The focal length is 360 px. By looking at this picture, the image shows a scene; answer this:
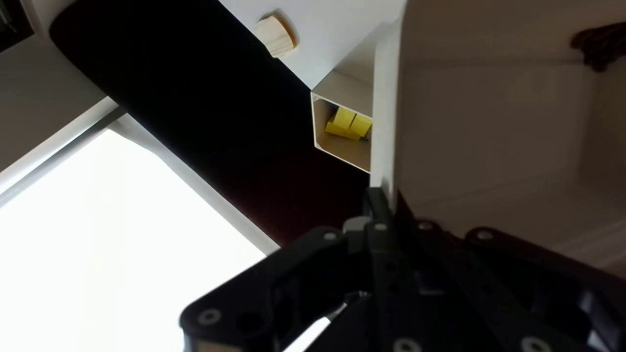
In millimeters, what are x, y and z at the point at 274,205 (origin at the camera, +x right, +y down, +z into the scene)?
(-132, 88, 1126)

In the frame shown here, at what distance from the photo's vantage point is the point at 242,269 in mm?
1166

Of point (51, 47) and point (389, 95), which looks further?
point (51, 47)

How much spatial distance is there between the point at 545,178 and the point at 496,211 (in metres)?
0.051

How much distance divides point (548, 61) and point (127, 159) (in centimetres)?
112.8

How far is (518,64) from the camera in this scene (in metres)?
0.217

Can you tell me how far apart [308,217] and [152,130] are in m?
0.550

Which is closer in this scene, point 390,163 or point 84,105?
point 390,163

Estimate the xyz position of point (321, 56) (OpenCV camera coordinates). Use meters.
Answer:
(0.008, -0.194, 0.576)

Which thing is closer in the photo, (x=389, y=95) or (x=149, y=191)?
(x=389, y=95)

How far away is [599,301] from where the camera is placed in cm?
9.2

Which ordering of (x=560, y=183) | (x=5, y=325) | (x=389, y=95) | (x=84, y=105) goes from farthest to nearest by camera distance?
(x=84, y=105) → (x=5, y=325) → (x=560, y=183) → (x=389, y=95)

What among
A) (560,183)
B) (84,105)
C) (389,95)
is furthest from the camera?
(84,105)

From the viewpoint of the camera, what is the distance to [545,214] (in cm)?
23.7

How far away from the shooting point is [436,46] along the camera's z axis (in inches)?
7.43

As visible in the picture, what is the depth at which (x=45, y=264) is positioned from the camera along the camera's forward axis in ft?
3.091

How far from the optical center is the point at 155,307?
3.407 feet

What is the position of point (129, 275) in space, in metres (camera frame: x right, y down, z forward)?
(-0.533, 0.282, 1.025)

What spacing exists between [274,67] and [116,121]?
1.708 feet

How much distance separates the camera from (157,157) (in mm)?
1130

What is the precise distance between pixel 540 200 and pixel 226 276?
1041mm

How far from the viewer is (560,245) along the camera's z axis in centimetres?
21.6

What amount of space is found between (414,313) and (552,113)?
22.4 centimetres
